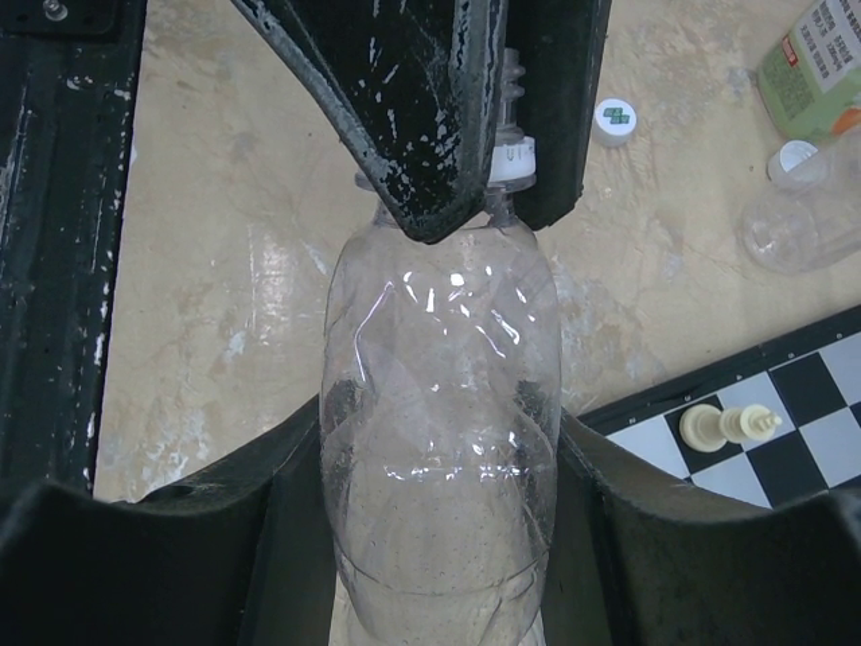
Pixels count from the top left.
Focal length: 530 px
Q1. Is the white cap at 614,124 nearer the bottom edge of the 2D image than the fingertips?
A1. no

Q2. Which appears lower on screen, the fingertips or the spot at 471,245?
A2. the fingertips

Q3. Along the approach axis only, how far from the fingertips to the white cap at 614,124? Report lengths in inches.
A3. 9.8in

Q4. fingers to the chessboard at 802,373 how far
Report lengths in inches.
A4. 10.5in

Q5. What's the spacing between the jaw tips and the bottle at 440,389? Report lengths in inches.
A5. 2.6in

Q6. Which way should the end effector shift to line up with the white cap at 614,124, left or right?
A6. right

